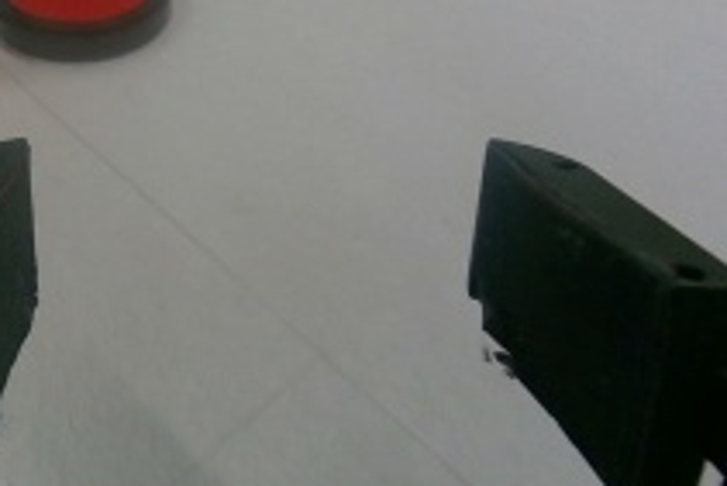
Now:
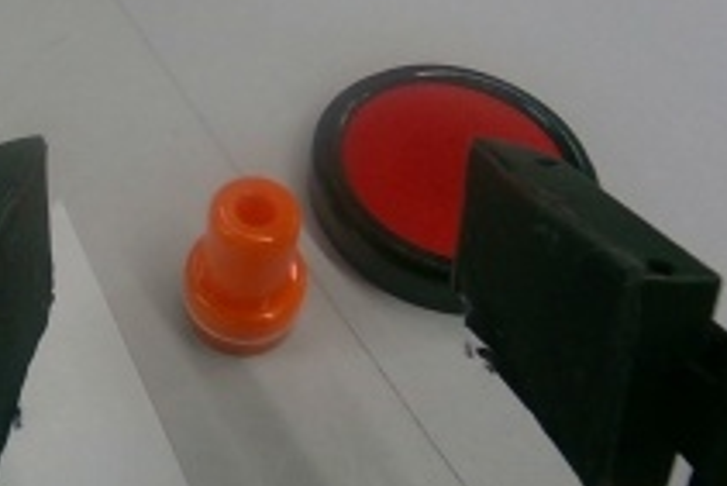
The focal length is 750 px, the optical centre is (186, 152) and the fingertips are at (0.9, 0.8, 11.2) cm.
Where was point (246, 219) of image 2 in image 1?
out of view
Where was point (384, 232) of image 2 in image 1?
[31, 18]
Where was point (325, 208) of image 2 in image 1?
out of view
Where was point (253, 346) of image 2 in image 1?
out of view
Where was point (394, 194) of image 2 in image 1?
[38, 0]
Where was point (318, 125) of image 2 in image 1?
out of view
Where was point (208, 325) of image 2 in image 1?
out of view
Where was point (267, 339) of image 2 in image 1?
out of view
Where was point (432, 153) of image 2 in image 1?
out of view
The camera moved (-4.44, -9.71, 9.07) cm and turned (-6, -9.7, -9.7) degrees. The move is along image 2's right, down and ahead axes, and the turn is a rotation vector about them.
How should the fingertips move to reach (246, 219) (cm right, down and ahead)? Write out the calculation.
Same point in image 1: out of view, so can't triangulate
Depth by eye ≈ 14.7 cm
Right of the camera = (x - centre x) × depth / focal length = (246 - 186) × 14.7 / 750 = 1.2 cm
Down from the camera = (y - centre y) × depth / focal length = (219 - 152) × 14.7 / 750 = 1.3 cm
From the fingertips = (right, down, depth) - fingertips = (1.2, 1.3, 14.7) - (0.9, 0.8, 11.2) = (0.3, 0.5, 3.5) cm
Is that point where the fingertips would close? no
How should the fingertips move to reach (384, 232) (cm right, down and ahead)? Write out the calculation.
Same point in image 1: (31, 18)
Lens distortion: small
Without the rotation = (31, 18) rotated by (6, 9.7, 9.7) degrees = (189, -75)
Parallax in y = -75 - 232 = -307 px
Pixels from centre = -75 - 152 = -227 px
Depth = (focal length × move down - pixels from centre × move ahead) / parallax = (750 × (-9.71) - (-227) × 9.07) / (-307) = (-7282.5 - (-2058.89)) / (-307) = -5223.61 / (-307) = 17.0 cm
Right of the camera = (x - centre x) × depth / focal length = (384 - 186) × 17.0 / 750 = 4.5 cm
Down from the camera = (y - centre y) × depth / focal length = (232 - 152) × 17.0 / 750 = 1.8 cm
From the fingertips = (right, down, depth) - fingertips = (4.5, 1.8, 17.0) - (0.9, 0.8, 11.2) = (3.6, 1.0, 5.8) cm
Is that point where the fingertips would close? no
